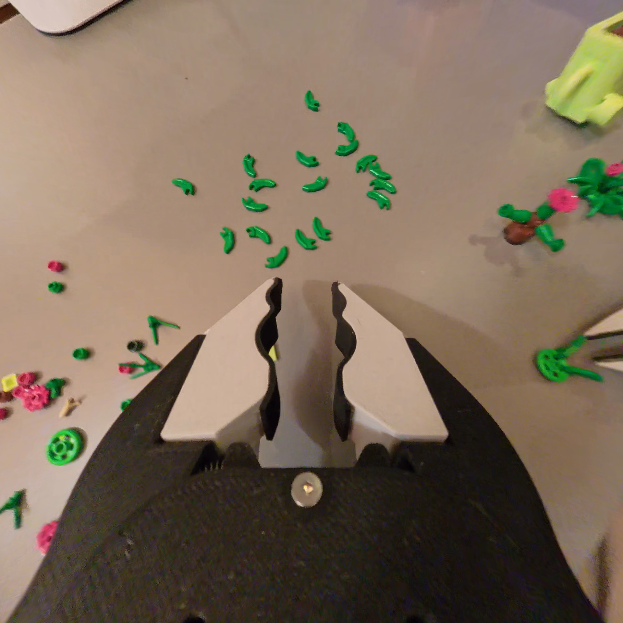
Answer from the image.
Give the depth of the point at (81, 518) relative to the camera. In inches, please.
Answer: 1.9
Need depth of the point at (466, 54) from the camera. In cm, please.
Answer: 21.6
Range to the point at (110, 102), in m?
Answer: 0.213
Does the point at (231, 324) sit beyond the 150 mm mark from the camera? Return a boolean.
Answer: False
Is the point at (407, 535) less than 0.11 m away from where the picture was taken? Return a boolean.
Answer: True
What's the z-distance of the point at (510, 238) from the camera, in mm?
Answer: 172
